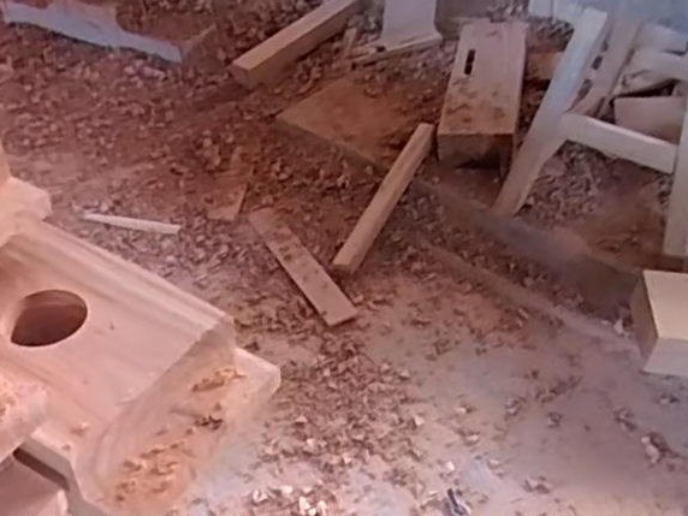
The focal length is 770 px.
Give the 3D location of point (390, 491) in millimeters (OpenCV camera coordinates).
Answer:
(66, 332, 1076)

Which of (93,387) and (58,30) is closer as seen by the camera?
(93,387)

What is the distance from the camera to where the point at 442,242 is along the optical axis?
143.0 cm

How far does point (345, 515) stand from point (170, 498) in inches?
28.48

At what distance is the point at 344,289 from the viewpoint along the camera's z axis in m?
1.383

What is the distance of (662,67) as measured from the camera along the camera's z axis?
5.322ft

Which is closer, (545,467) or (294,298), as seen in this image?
(545,467)

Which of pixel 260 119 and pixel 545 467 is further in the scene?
pixel 260 119

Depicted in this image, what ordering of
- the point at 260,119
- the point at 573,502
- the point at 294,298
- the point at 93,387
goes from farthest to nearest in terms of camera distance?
the point at 260,119 > the point at 294,298 > the point at 573,502 > the point at 93,387

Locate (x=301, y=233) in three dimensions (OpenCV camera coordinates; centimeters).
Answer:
(-8.2, -4.6, 147.7)

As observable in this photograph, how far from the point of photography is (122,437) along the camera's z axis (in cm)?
37.3

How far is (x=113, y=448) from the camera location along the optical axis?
37.0 cm

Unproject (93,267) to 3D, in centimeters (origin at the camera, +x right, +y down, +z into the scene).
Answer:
(-14.6, 0.6, 44.9)

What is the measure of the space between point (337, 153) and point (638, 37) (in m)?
0.610

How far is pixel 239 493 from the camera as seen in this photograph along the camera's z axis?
1080mm

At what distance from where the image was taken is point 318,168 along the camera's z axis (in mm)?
1581

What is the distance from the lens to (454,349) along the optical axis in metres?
1.273

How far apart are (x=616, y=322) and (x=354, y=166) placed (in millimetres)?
600

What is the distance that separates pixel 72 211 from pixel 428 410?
83.3 cm

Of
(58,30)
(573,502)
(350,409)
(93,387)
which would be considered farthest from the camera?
(58,30)

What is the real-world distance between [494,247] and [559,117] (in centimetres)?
26.4

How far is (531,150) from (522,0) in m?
0.794

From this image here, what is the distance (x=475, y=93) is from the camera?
5.116 ft
